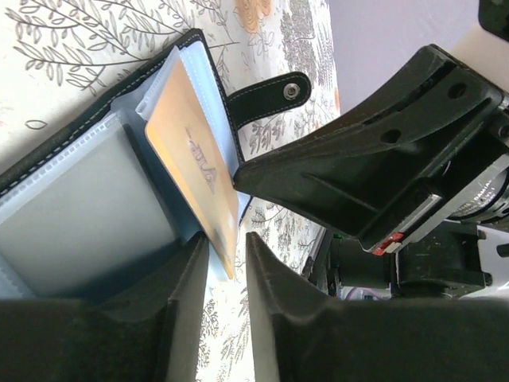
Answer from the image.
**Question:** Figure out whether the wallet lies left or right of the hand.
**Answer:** left

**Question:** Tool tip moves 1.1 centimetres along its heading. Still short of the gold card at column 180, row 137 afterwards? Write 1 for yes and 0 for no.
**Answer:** 1

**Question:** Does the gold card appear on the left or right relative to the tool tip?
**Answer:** left

